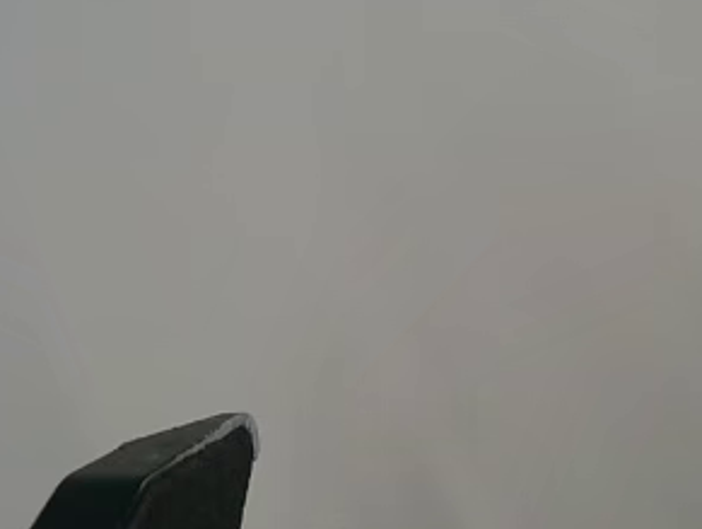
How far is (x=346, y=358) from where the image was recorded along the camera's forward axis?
0.654 ft

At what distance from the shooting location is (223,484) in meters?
0.092

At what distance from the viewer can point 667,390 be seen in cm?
17.8

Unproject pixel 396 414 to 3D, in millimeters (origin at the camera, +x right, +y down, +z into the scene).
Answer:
(9, 30, 190)

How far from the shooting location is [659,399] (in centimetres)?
17.8

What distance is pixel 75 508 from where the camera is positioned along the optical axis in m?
0.073

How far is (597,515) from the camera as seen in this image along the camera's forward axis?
6.67 inches

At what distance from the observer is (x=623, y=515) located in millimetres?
168

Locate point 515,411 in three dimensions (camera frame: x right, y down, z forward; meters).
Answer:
(0.032, 0.029, 0.185)

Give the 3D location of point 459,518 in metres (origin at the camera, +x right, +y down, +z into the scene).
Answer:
(0.020, 0.048, 0.176)

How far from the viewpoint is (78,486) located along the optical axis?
76 mm

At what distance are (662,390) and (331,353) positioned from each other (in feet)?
0.223

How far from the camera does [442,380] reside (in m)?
0.192
